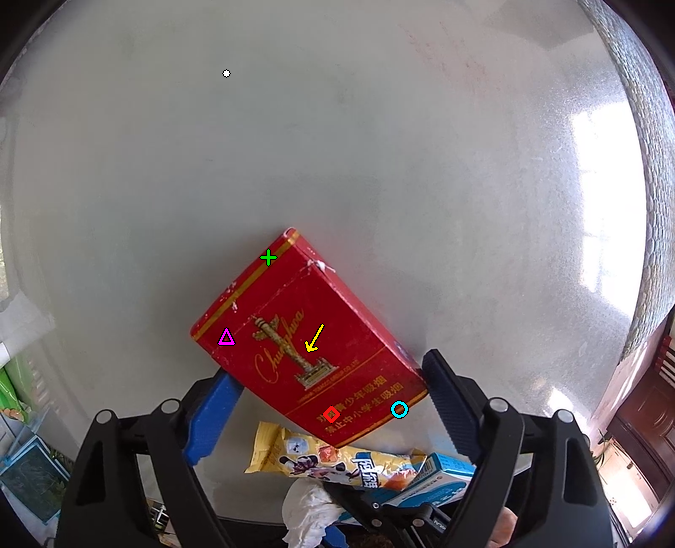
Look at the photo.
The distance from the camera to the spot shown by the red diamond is 0.118 m.
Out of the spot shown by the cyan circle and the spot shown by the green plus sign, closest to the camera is the spot shown by the green plus sign.
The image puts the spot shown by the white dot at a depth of 0.082 m.
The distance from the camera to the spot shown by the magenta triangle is 0.097 m.
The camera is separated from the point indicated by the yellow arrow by 0.103 m.
